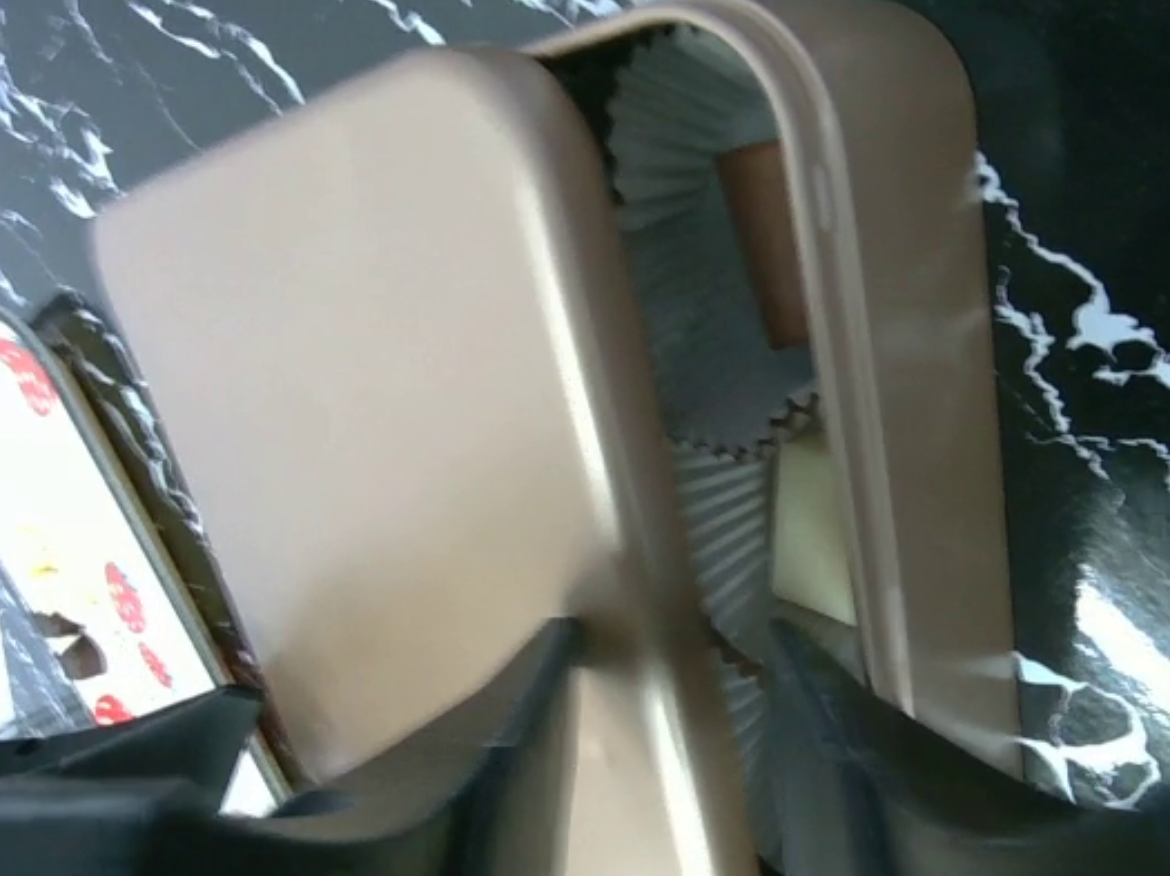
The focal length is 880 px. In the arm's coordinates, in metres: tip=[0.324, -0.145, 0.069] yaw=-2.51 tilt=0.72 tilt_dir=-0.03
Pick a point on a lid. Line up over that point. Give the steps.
Lid: pixel (375, 308)
Going straight down, the gripper lands at: (673, 638)
Error right in the image ≈ -0.053 m
Error up in the image ≈ 0.051 m
Image right, in the arm's axes = (cos(yaw), sin(yaw)) = (cos(-2.51), sin(-2.51)) = (-0.807, -0.590)
Image up, in the arm's axes = (-sin(yaw), cos(yaw)) = (0.590, -0.807)
Move = error right × image right + error up × image up = -0.053 × (-0.807, -0.590) + 0.051 × (0.590, -0.807) = (0.073, -0.010) m
New position = tip + move = (0.324, -0.145) + (0.073, -0.010) = (0.397, -0.155) m
Distance to move = √(0.073² + (-0.010)²) = 0.074 m
Lined up before moving (within 0.02 m)? 0.074 ≥ 0.02, so no
